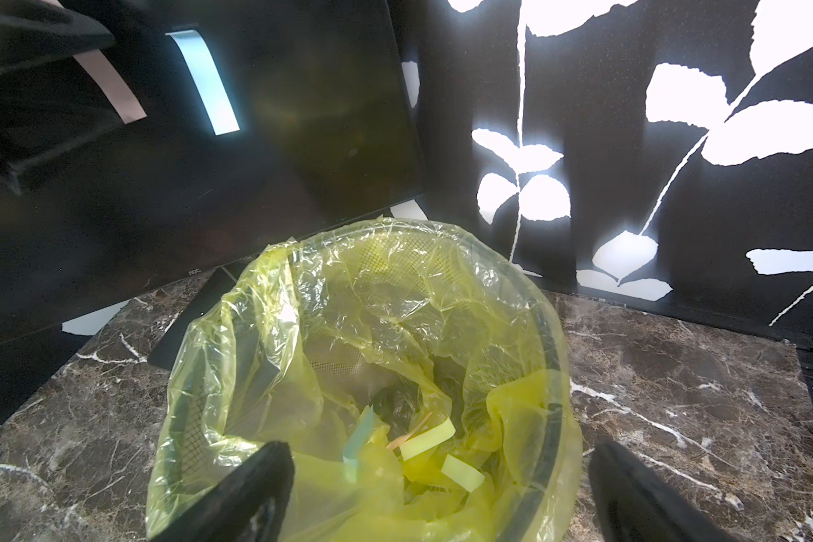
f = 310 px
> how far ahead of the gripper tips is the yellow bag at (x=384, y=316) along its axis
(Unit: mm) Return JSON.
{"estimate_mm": 215}
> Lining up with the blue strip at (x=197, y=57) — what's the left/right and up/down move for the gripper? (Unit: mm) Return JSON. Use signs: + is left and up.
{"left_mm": 191, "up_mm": 125}
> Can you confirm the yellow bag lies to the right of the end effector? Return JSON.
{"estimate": false}
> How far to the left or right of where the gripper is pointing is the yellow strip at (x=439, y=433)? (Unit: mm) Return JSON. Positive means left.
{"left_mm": -1}
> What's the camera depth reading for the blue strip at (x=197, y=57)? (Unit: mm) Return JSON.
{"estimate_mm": 243}
